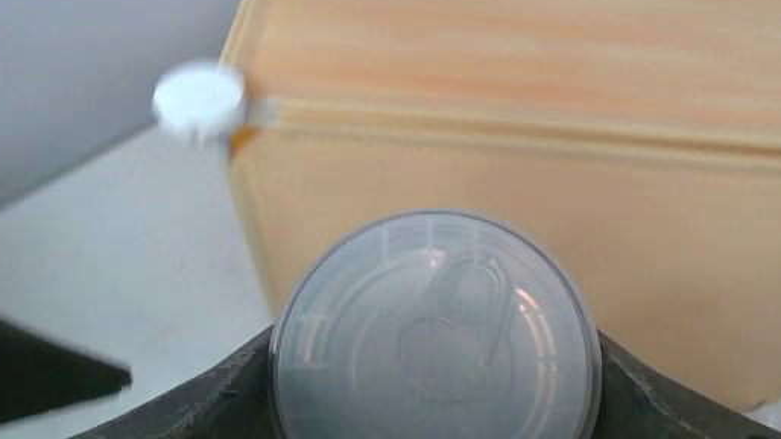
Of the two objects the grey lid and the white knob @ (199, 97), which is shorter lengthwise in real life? white knob
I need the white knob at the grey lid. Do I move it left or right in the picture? right
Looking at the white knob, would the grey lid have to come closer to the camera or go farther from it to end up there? farther
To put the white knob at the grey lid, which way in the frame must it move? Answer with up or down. down
